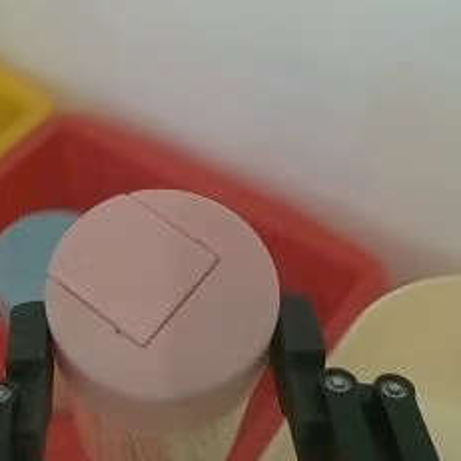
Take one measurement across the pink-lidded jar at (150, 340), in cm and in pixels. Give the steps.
Physical size ≈ 4.3 cm
Endpoints: (54, 340), (270, 340)
Apparent size = 270 - 54 = 216 px
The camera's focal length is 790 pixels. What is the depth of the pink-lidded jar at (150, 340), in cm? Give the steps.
Distance from the camera = focal length × physical size / apparent size = 790 × 4.3 / 216 = 15.7 cm
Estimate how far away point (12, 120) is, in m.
0.417
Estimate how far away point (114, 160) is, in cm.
37.9
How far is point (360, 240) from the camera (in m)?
0.352
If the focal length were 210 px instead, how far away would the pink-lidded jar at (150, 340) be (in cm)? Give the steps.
Distance from the camera = focal length × physical size / apparent size = 210 × 4.3 / 216 = 4.2 cm
